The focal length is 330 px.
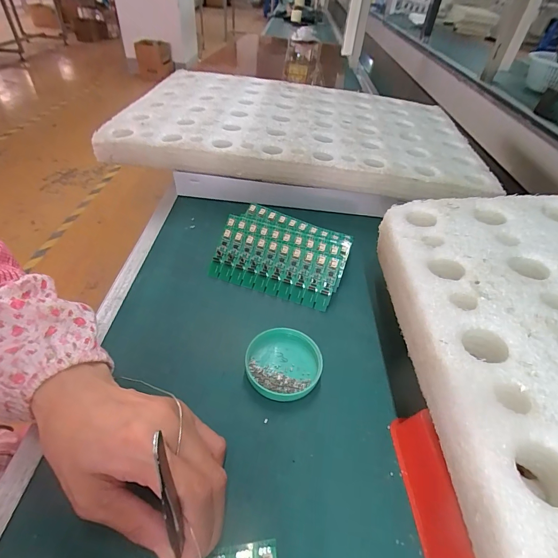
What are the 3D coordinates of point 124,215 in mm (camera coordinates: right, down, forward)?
(-791, -324, 1699)

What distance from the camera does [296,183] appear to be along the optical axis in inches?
17.54

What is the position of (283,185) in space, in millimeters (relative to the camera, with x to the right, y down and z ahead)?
(6, -127, 452)

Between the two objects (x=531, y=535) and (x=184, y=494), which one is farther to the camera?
(x=184, y=494)

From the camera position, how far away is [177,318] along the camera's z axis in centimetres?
33.0

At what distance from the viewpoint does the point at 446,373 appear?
0.191 m

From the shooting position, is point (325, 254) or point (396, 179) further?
point (396, 179)

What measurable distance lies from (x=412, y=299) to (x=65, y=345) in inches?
9.75

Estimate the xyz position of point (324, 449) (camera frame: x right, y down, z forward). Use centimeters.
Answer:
(3.5, 12.9, 25.1)

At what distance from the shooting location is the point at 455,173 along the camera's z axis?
1.448ft

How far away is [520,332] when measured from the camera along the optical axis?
203 mm

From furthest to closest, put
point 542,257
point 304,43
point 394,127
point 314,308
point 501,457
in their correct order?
point 304,43 > point 394,127 > point 314,308 > point 542,257 > point 501,457

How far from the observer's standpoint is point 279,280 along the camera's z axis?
36.1 cm

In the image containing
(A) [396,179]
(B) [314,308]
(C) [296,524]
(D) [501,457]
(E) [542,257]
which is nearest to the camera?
(D) [501,457]

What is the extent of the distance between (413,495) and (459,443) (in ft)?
0.277

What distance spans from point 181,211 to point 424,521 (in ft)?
1.377

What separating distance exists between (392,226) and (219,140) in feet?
0.943

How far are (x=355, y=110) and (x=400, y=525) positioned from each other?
23.15 inches

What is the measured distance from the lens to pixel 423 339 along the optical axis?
0.719 feet

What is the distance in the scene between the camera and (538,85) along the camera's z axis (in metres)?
1.094

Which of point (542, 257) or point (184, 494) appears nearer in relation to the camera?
point (184, 494)

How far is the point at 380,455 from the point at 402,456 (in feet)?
0.050

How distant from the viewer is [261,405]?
0.268 meters
